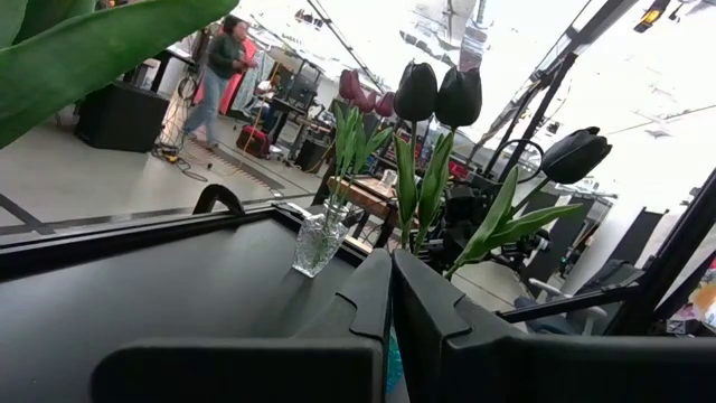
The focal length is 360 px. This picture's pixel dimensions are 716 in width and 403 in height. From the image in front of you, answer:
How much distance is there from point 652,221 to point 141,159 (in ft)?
16.41

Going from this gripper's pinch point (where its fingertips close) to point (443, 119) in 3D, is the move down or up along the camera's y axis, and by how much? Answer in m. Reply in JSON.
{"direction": "up", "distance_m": 0.087}

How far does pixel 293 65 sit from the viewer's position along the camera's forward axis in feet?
17.83

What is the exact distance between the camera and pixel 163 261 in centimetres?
46.5

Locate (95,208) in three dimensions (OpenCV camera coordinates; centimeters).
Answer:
(-161.1, 2.7, 218.5)

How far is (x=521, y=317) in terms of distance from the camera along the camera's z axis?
0.73 m

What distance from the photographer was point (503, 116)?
5.03 meters

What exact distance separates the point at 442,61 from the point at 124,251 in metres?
5.33

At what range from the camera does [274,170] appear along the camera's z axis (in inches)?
203.70

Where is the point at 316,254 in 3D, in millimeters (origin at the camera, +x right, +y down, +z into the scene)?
(-75, 85, 614)

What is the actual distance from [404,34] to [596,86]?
8.408 ft

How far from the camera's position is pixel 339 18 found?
17.038 ft

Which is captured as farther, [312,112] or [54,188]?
[312,112]

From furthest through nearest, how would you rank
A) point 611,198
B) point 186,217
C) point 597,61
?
point 611,198 > point 597,61 > point 186,217

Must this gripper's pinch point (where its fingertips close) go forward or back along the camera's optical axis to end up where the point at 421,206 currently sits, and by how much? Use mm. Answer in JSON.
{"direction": "forward", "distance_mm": 206}

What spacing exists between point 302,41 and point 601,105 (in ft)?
13.63

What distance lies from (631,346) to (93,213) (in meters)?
2.65

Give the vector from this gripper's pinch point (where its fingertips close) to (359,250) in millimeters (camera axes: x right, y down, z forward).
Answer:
(-11, 88, 738)

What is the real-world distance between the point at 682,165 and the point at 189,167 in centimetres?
534.6

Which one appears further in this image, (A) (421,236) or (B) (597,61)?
(B) (597,61)

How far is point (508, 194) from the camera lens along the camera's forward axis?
11.81 inches

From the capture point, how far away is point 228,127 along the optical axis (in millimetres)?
6016

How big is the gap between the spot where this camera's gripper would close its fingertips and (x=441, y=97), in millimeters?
209

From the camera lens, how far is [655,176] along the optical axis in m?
4.17

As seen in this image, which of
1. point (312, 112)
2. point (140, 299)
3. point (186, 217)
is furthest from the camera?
point (312, 112)

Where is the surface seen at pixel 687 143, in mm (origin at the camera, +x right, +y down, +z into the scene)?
(3689, -681, 4041)

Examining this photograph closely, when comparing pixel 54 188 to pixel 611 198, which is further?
pixel 611 198
